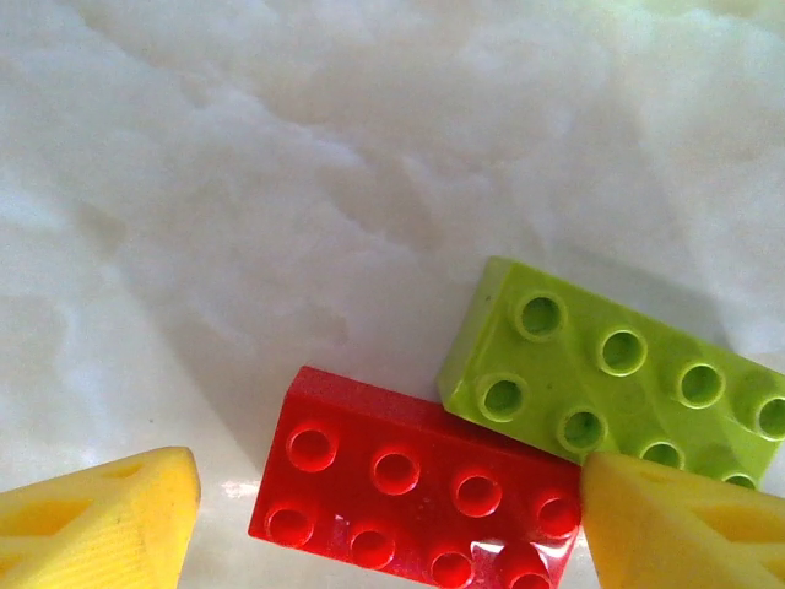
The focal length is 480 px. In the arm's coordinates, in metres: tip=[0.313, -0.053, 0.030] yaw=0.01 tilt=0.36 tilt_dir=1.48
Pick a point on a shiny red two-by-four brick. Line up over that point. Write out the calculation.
Shiny red two-by-four brick: at (423, 491)
Where the gripper would land: (388, 474)
Error right in the picture ≈ 0.006 m
Error up in the picture ≈ -0.002 m
Picture right, in the arm's axes = (cos(yaw), sin(yaw)) = (cos(0.01), sin(0.01)) = (1.000, 0.010)
Picture up, in the arm's axes = (-sin(yaw), cos(yaw)) = (-0.010, 1.000)
Move = error right × picture right + error up × picture up = 0.006 × (1.000, 0.010) + (-0.002) × (-0.010, 1.000) = (0.006, -0.002) m
Goal = tip + move = (0.313, -0.053) + (0.006, -0.002) = (0.319, -0.055) m
Distance to move = √(0.006² + (-0.002)²) = 0.006 m
Lined up to begin with (within 0.02 m)? 0.006 < 0.02, so yes
